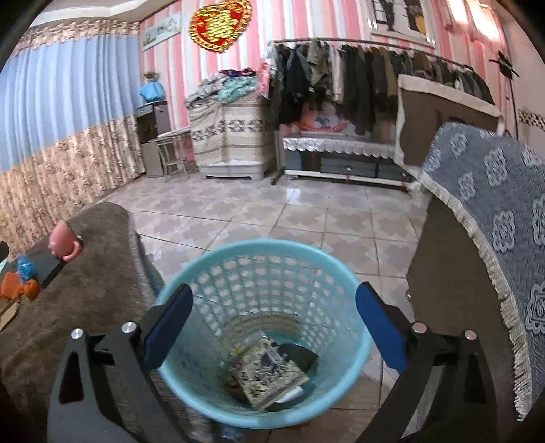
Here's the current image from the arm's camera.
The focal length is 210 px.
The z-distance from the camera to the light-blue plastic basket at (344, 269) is 24.9cm.
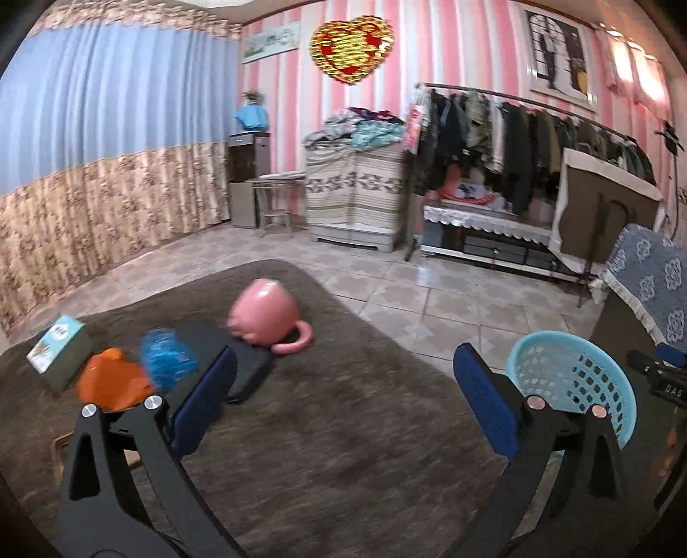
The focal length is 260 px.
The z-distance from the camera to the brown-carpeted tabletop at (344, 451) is 19.3cm.
